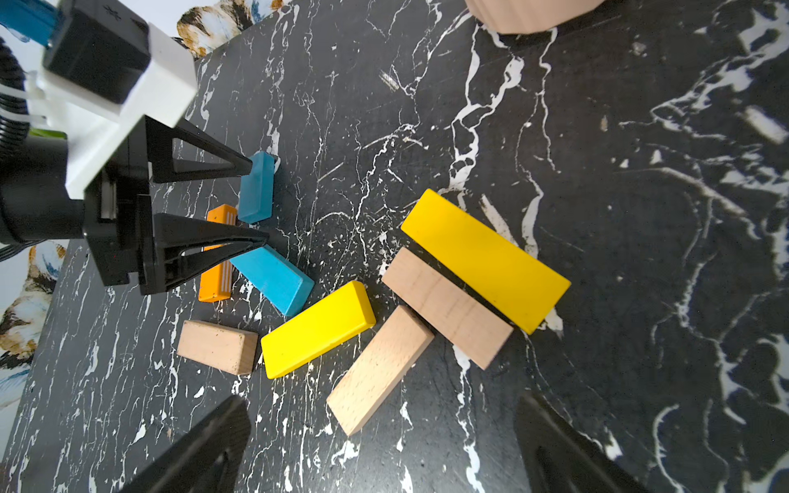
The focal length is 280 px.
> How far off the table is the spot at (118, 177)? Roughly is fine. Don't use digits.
eleven centimetres
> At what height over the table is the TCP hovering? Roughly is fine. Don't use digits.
eight centimetres
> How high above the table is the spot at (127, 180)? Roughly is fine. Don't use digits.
eleven centimetres
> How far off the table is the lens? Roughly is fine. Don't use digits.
seventeen centimetres
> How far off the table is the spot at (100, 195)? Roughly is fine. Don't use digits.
twelve centimetres
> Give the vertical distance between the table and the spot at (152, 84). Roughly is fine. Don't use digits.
thirteen centimetres
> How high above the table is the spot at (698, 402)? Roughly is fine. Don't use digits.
zero centimetres
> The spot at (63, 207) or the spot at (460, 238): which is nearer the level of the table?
the spot at (460, 238)
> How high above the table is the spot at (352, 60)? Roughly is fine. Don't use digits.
zero centimetres
